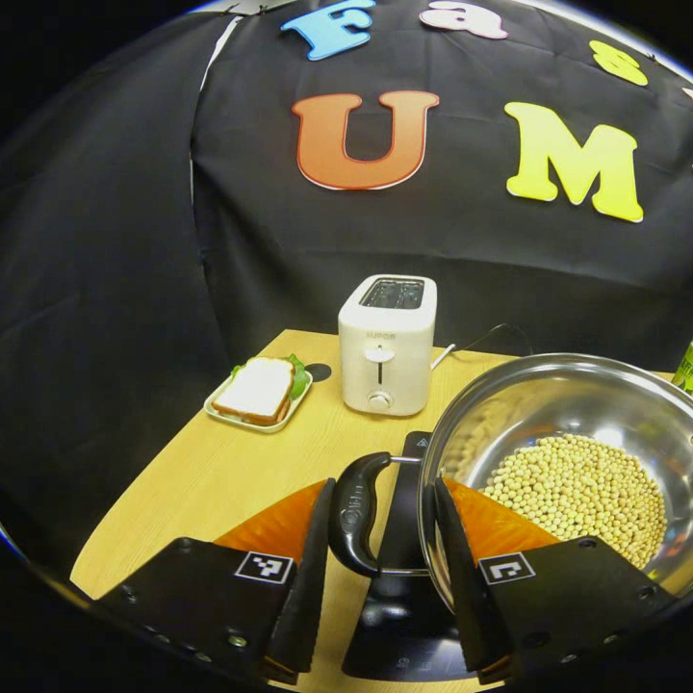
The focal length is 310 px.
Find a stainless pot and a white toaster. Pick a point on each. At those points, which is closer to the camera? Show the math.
Stainless pot: pixel (553, 393), depth ~ 21.9 cm
White toaster: pixel (386, 316), depth ~ 36.0 cm
Comparison: 21.9 < 36.0
Answer: stainless pot
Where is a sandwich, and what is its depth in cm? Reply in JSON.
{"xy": [254, 400], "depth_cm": 37.9}
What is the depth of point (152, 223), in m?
0.456
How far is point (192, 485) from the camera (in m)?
0.268
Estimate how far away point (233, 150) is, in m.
0.478
